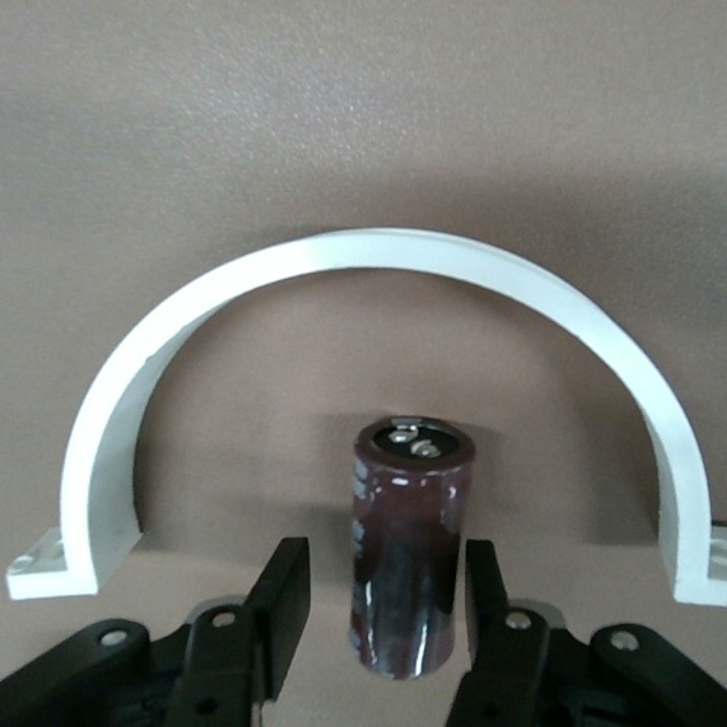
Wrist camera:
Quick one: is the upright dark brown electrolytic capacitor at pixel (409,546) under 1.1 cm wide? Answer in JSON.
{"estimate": false}

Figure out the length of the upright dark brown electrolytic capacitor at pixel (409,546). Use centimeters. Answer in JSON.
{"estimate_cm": 6.6}

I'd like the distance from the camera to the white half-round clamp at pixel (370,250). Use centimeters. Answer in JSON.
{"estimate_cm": 12.4}

